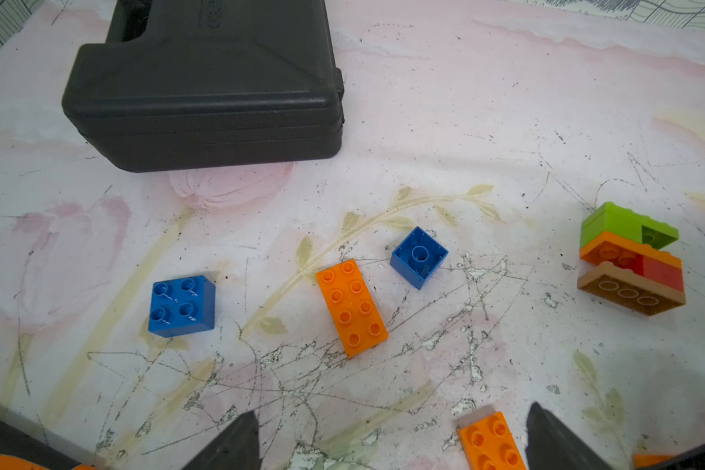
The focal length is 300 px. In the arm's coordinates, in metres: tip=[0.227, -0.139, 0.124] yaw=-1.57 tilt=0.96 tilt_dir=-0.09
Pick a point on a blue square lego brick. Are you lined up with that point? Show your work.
Blue square lego brick: pixel (182, 297)
Going straight down, the gripper lands at: (372, 430)
Offset right in the picture ≈ -0.129 m
Offset up in the picture ≈ 0.074 m
Picture right, in the arm's axes = (cos(yaw), sin(yaw)) = (cos(-1.57), sin(-1.57)) = (0.001, -1.000)
Picture up, in the arm's axes = (-sin(yaw), cos(yaw)) = (1.000, 0.001)
Move = offset right * picture right + offset up * picture up = -0.129 * (0.001, -1.000) + 0.074 * (1.000, 0.001) = (0.074, 0.129) m
Goal = tip + move = (0.227, -0.139) + (0.074, 0.129) = (0.301, -0.010) m
Distance to move = sqrt(0.074^2 + 0.129^2) = 0.149 m
Lined up (within 0.02 m)? 0.149 >= 0.02, so no
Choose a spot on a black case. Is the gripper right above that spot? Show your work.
Black case: pixel (209, 84)
Going straight down, the gripper lands at: (372, 430)
Offset right in the picture ≈ -0.128 m
Offset up in the picture ≈ 0.207 m
Picture right, in the arm's axes = (cos(yaw), sin(yaw)) = (cos(-1.57), sin(-1.57)) = (0.001, -1.000)
Picture up, in the arm's axes = (-sin(yaw), cos(yaw)) = (1.000, 0.001)
Move = offset right * picture right + offset up * picture up = -0.128 * (0.001, -1.000) + 0.207 * (1.000, 0.001) = (0.207, 0.128) m
Goal = tip + move = (0.227, -0.139) + (0.207, 0.128) = (0.434, -0.011) m
Distance to move = sqrt(0.207^2 + 0.128^2) = 0.243 m
Lined up (within 0.02 m)? 0.243 >= 0.02, so no
